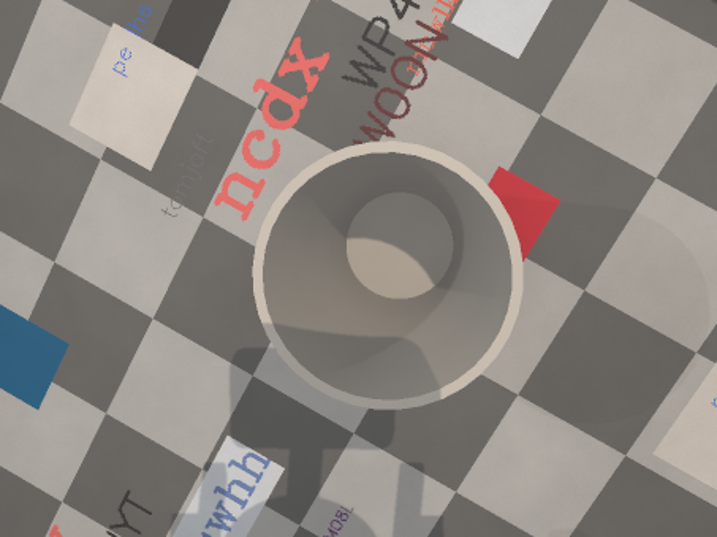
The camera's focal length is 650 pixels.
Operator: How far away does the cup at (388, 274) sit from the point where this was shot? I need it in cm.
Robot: roughly 29.6 centimetres
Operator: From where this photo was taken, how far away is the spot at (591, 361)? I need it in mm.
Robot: roughly 296 millimetres
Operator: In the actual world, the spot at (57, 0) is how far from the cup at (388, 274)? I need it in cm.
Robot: roughly 19.6 centimetres
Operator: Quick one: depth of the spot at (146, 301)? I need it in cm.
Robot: roughly 31.3 centimetres
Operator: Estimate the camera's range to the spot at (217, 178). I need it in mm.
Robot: roughly 303 millimetres
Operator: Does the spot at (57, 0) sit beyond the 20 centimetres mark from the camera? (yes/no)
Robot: yes
